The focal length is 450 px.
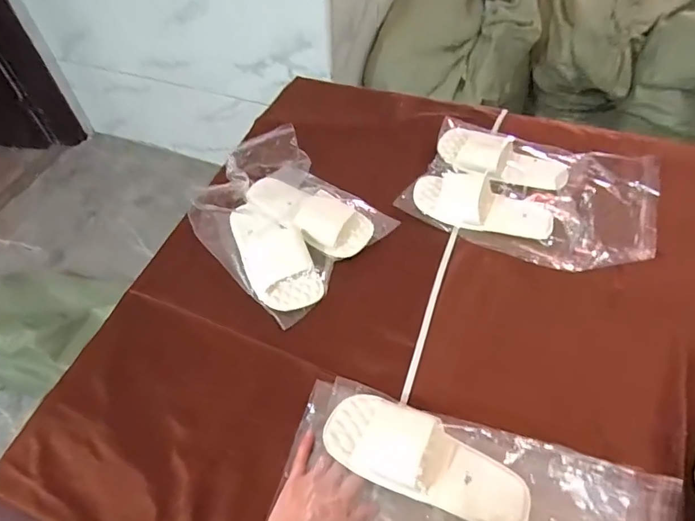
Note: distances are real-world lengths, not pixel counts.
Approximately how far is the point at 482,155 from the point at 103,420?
0.726 metres

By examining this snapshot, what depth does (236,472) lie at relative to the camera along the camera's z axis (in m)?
0.553

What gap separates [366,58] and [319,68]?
0.909ft

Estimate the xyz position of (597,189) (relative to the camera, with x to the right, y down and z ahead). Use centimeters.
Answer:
(41.7, -11.9, 78.5)

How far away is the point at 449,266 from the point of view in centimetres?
71.4

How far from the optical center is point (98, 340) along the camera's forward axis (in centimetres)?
61.4

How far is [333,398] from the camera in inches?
22.56

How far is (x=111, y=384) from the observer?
0.582m

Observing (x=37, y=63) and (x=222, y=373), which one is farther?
(x=37, y=63)

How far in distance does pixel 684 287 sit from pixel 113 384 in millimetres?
950

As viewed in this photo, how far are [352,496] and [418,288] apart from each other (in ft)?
1.001

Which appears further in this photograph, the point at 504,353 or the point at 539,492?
the point at 504,353

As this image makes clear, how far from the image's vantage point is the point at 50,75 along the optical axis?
6.379 feet

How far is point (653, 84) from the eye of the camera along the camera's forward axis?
1559 millimetres

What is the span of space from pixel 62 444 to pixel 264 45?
1420 millimetres

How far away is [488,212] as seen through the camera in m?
0.771

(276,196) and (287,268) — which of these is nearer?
(287,268)

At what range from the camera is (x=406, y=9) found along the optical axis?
1.650m

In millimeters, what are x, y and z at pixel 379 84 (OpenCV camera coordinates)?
(110, -633, 1624)

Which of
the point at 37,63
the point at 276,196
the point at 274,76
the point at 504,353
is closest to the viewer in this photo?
the point at 504,353

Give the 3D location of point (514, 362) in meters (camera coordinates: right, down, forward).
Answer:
(0.241, 0.148, 0.672)

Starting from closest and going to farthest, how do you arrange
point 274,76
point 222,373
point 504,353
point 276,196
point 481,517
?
point 481,517
point 222,373
point 504,353
point 276,196
point 274,76

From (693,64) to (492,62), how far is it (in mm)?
591
